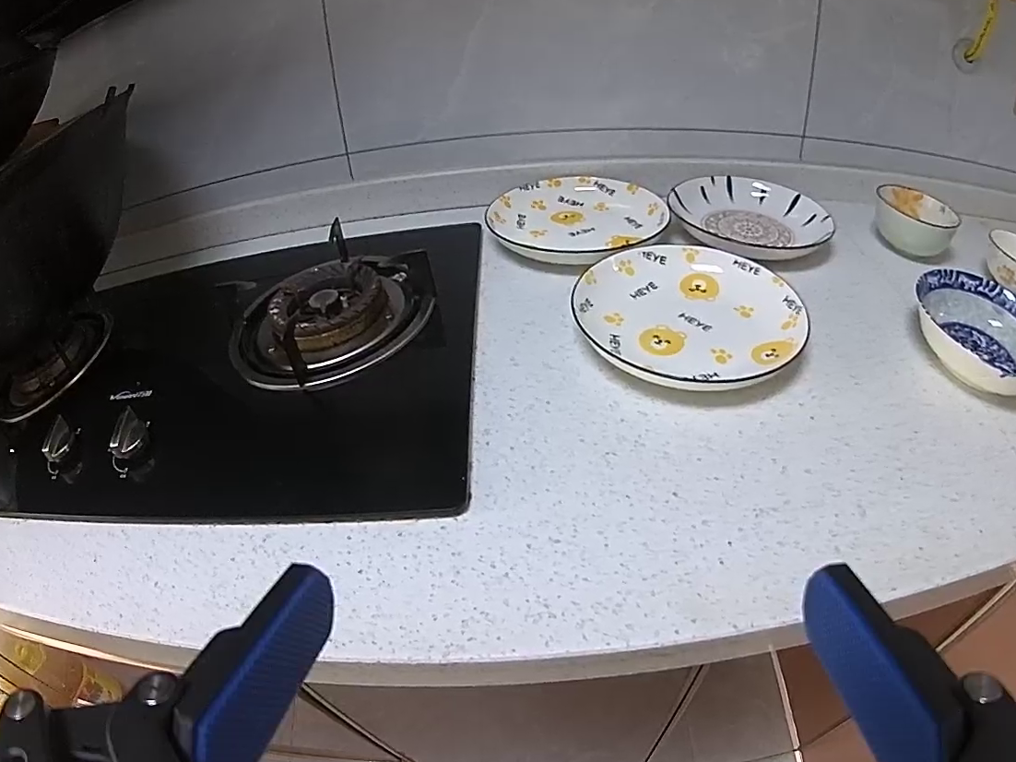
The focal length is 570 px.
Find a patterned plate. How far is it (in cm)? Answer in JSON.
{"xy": [693, 318], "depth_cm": 47.0}
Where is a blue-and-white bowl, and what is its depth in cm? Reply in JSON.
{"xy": [985, 335], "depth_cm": 45.9}
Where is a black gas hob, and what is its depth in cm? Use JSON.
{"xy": [171, 426], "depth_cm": 38.4}
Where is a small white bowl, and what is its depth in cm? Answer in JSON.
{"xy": [1010, 264], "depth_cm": 49.6}
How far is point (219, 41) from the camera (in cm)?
46.4
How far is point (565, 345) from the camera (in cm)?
45.5
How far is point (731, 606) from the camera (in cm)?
28.7
